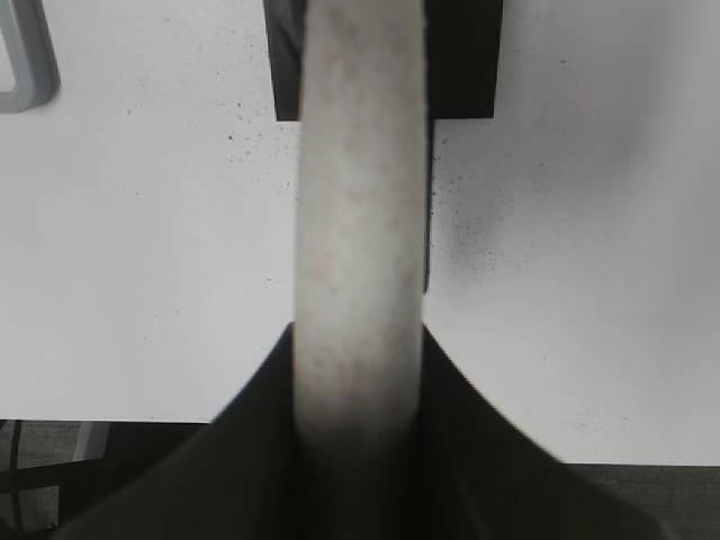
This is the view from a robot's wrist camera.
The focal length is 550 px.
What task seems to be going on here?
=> Handling a long pale object
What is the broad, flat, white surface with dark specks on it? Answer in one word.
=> Table
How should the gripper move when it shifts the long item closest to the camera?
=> Move it slowly and steadily so it doesn't knock into the things around it.
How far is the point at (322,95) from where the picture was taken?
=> 6.6 centimeters
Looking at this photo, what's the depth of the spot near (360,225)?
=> 6.7 centimeters
